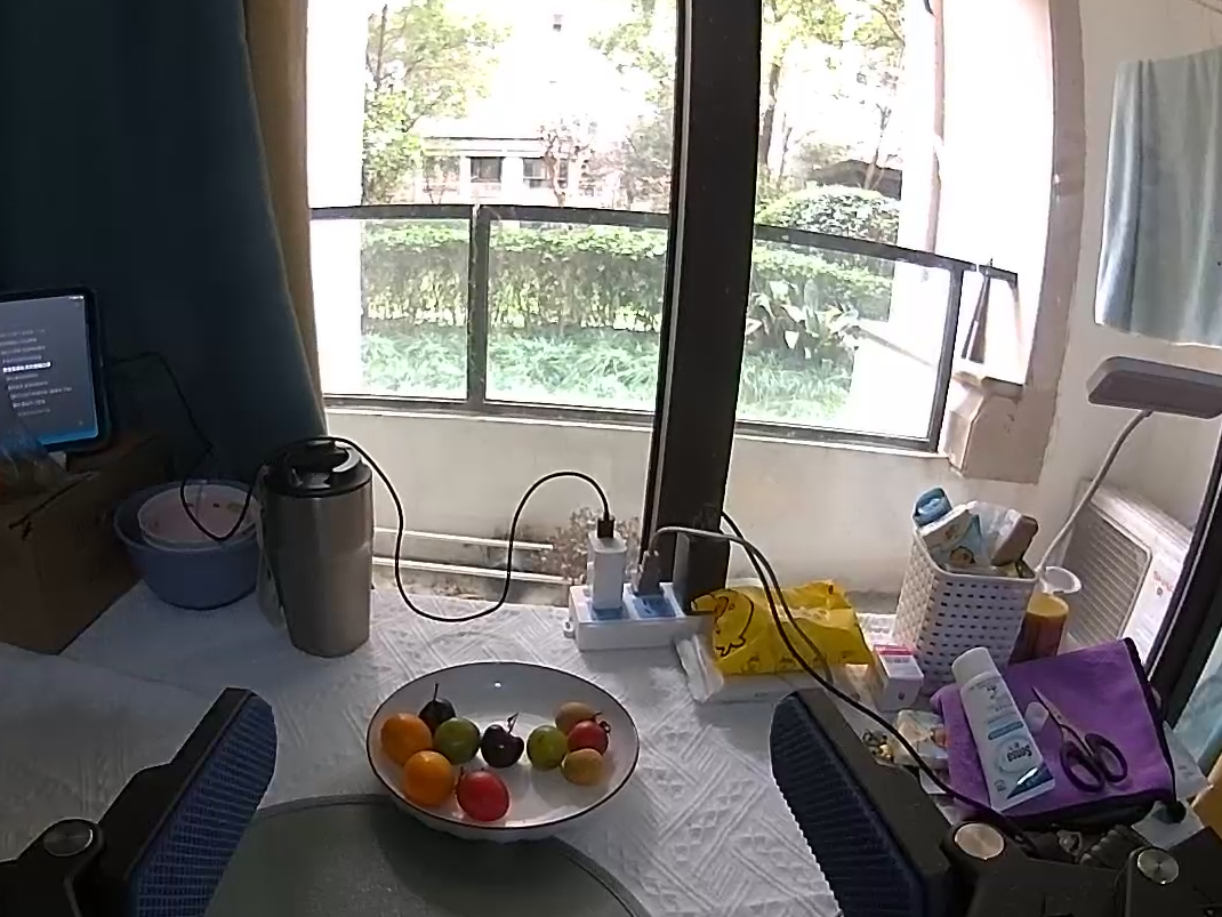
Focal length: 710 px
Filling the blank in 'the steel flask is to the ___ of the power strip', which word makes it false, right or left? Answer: Right.
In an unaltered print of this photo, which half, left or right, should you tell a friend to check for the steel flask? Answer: Left.
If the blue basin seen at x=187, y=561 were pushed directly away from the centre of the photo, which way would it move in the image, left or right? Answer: Left.
